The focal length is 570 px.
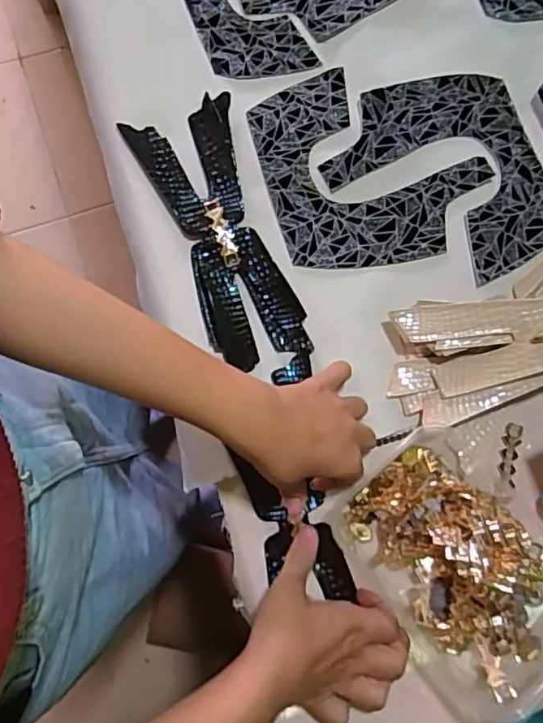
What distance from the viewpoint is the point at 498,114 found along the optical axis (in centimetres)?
47.9

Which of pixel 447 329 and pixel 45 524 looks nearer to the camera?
pixel 45 524

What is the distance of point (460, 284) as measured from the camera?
0.48 m

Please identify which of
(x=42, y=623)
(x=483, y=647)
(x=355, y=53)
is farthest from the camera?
(x=355, y=53)

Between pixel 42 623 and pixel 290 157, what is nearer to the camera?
pixel 42 623

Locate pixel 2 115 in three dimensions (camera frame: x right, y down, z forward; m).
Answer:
(-0.600, -0.549, 1.181)

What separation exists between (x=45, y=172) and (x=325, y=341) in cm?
97.4

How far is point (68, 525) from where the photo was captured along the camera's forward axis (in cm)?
37.3

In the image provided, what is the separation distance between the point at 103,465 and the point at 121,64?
1.204 feet

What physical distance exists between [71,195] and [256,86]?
0.81 meters

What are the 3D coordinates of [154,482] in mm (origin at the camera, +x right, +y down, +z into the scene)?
(-133, 132, 669)

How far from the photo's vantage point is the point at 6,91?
1.18 meters

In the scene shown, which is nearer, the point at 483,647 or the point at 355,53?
the point at 483,647

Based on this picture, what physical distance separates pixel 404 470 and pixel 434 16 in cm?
40.0

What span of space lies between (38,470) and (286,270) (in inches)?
9.57

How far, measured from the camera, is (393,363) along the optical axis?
474 mm

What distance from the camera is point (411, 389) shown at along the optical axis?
471 millimetres

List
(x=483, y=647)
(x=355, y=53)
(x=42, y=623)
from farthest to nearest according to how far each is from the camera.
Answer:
(x=355, y=53) > (x=483, y=647) > (x=42, y=623)

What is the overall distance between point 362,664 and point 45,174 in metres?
1.12

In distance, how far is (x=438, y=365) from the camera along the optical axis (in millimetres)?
469

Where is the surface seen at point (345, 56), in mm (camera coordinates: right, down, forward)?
(68, -280, 483)

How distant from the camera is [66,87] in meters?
1.19

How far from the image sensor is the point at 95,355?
1.018 feet
